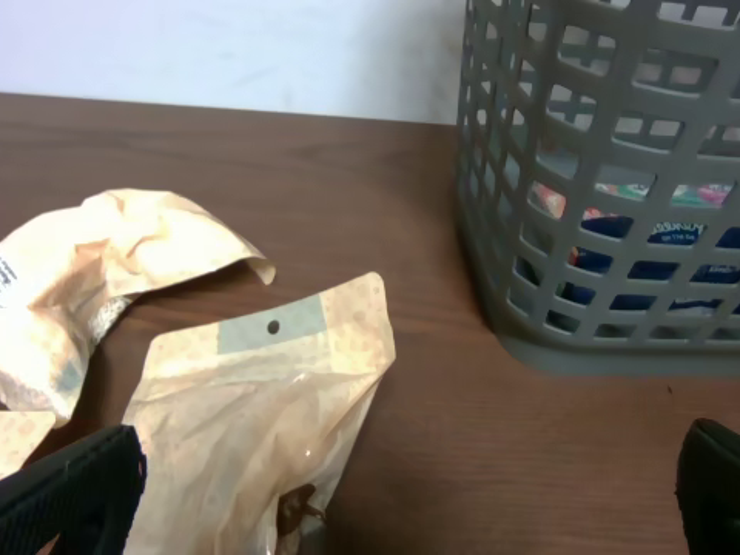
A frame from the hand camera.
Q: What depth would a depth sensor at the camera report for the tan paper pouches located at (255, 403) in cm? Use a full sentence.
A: Along the camera's viewing axis, the tan paper pouches located at (255, 403) are 22.0 cm out.
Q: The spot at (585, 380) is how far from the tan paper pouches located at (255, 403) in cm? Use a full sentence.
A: The distance of the tan paper pouches located at (255, 403) from the spot at (585, 380) is about 20.2 cm.
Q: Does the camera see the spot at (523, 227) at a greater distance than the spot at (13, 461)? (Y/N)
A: Y
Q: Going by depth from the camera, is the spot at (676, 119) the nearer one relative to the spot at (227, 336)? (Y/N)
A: Y
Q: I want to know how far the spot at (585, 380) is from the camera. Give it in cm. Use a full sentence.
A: From the viewpoint of this photo, the spot at (585, 380) is 30.6 cm away.
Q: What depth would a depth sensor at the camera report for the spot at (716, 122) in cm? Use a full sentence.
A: From where the picture was taken, the spot at (716, 122) is about 17.3 cm away.
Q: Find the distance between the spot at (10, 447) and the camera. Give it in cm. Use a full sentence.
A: The photo places the spot at (10, 447) at a depth of 19.4 cm.
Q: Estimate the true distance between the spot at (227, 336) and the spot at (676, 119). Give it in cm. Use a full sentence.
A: The spot at (227, 336) and the spot at (676, 119) are 23.9 cm apart.
